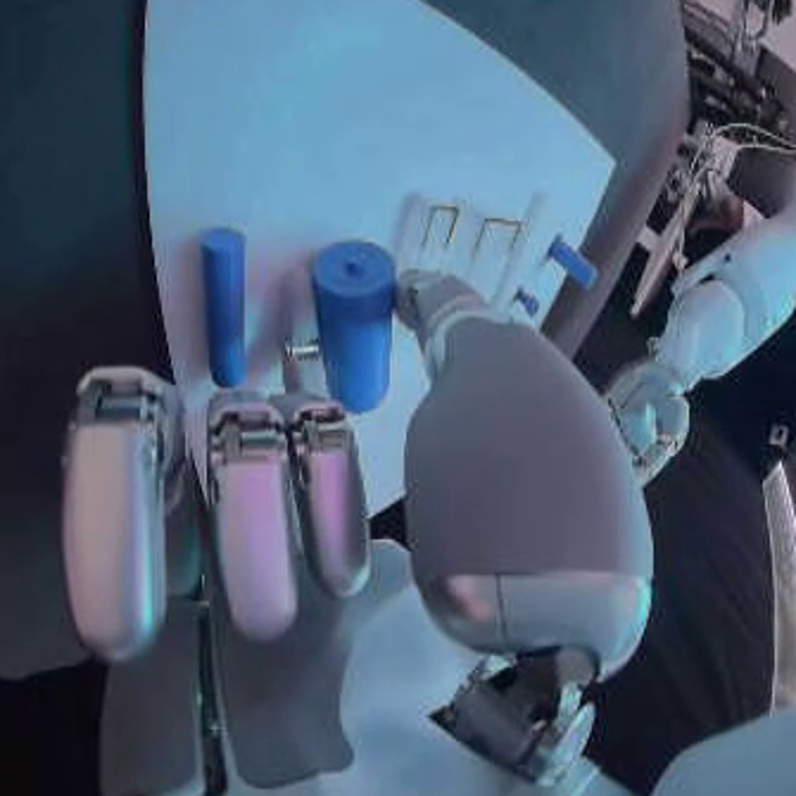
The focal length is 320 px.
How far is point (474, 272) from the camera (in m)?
0.182
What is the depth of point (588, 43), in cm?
15.3
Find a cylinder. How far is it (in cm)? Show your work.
Position in the image: (355, 321)
Endpoints: (317, 327), (390, 327)
Span in the image = 390 - 317 = 73 px
Actual span ~ 3.1 cm
Distance = focal length * actual span / span in the image = 320 * 3.1 / 73 = 13.6 cm
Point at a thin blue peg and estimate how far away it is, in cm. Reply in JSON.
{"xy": [226, 300], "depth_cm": 10.0}
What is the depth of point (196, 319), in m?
0.113
